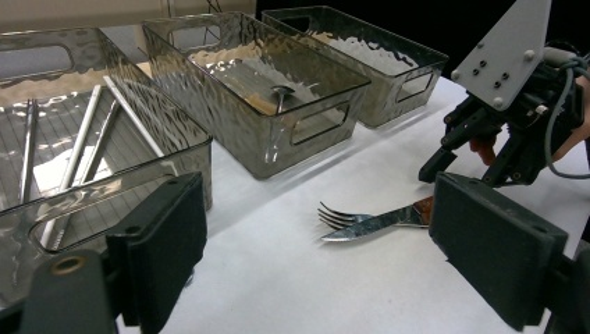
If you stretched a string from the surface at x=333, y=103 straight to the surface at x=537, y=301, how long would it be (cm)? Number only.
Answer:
25.9
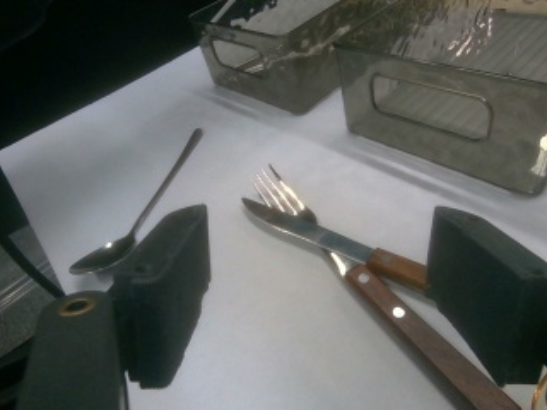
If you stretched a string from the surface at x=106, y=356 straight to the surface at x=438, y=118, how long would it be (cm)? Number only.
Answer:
29.5
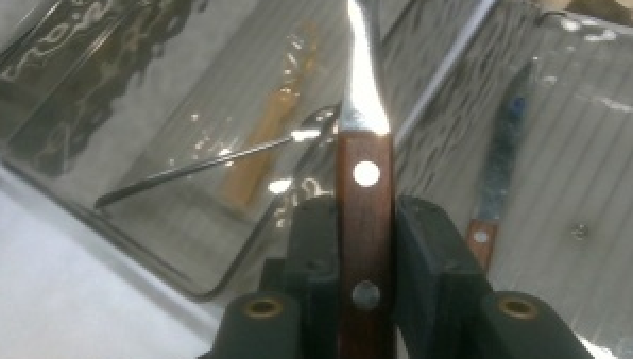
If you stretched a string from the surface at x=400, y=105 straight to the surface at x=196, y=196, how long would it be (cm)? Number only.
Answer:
13.6
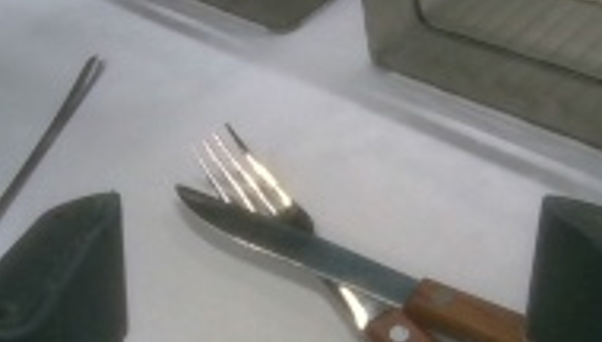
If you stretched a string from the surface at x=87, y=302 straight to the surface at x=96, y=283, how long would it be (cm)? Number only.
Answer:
0.4
